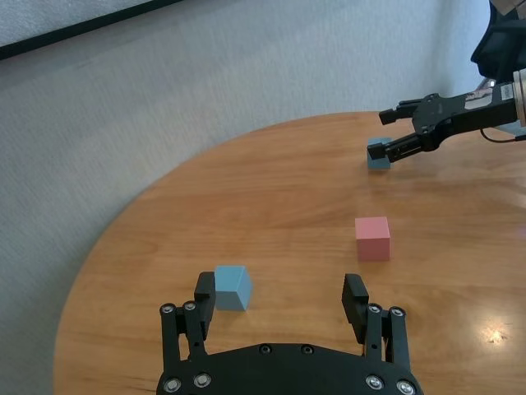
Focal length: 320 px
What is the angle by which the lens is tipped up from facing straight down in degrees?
roughly 55 deg
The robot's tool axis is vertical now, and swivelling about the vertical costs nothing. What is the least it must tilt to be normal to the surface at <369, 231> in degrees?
roughly 3 deg
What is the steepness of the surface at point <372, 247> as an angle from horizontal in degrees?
roughly 88 deg
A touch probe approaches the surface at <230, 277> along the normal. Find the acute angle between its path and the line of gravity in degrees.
roughly 1 deg
